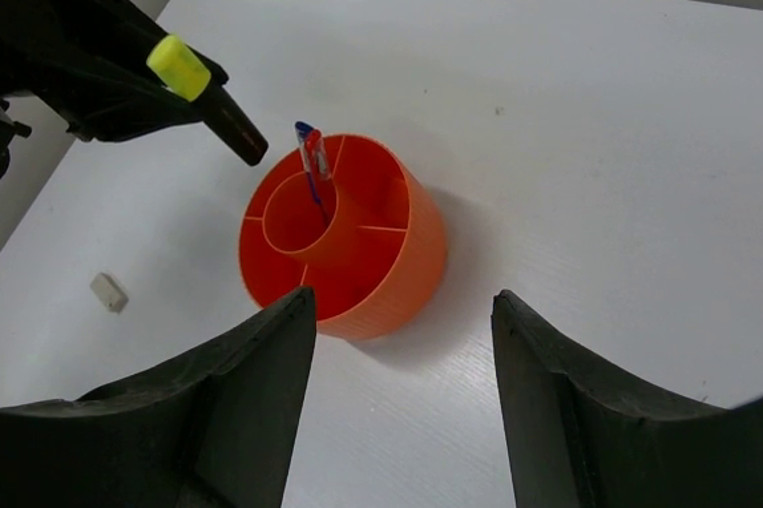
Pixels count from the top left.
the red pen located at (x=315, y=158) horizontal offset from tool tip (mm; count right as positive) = -64
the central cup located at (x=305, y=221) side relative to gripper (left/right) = left
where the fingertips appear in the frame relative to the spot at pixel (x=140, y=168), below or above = below
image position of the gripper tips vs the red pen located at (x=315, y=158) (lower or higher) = lower
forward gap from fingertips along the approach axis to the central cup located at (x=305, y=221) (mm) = 174
